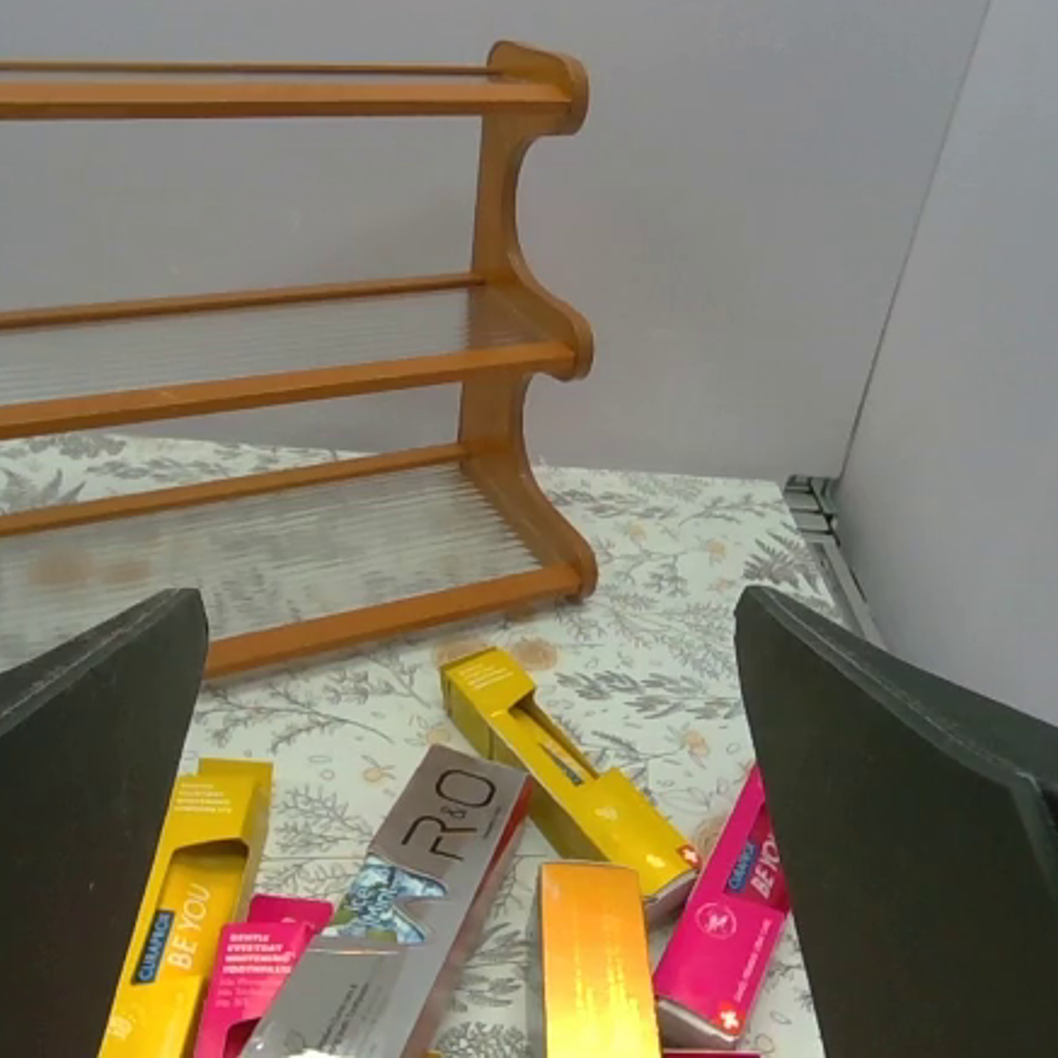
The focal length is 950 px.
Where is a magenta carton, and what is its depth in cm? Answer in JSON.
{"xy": [720, 950], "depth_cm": 36.9}
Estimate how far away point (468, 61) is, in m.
0.620
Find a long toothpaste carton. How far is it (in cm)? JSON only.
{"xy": [589, 974], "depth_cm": 34.5}
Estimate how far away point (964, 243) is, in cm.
59.7
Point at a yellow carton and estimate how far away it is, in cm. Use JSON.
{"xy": [596, 817], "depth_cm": 42.3}
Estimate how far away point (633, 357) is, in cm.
72.9
